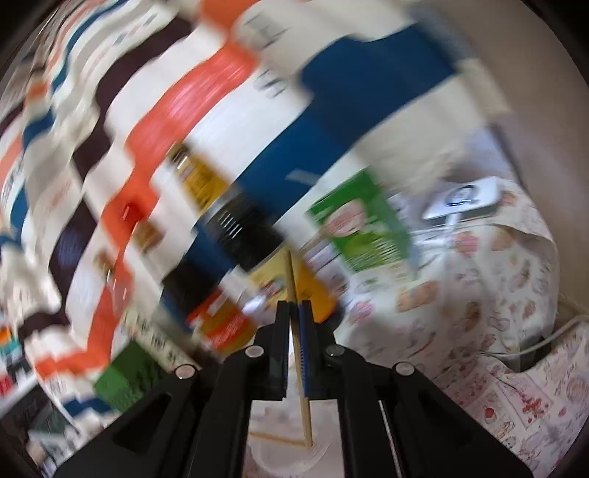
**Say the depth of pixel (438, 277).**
7.0 inches

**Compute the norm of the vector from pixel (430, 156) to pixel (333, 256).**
8.2 inches

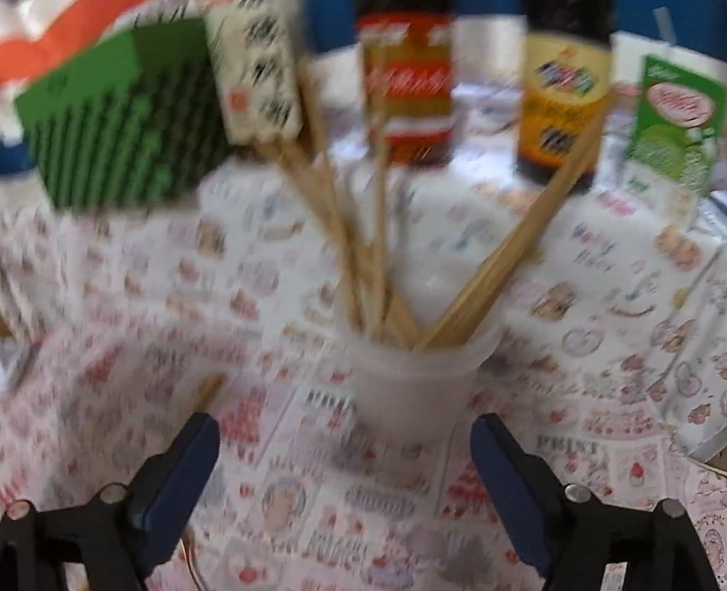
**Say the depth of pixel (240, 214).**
10.0 inches

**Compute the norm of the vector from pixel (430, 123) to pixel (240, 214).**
5.7 inches

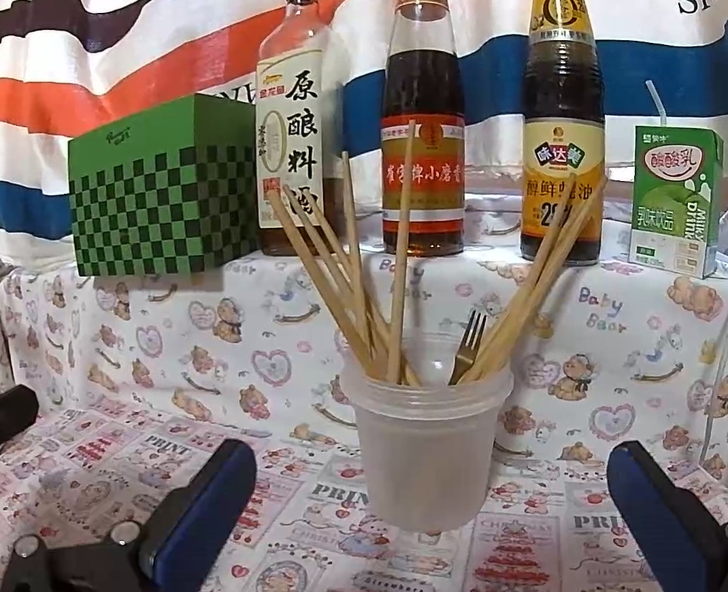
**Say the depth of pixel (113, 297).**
14.2 inches

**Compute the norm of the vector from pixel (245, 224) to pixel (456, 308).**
7.6 inches

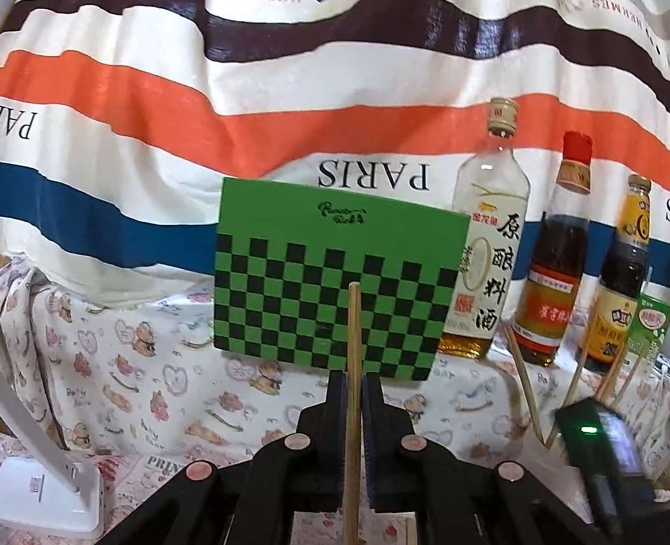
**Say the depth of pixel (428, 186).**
13.2 inches

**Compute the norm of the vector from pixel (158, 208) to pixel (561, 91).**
17.9 inches

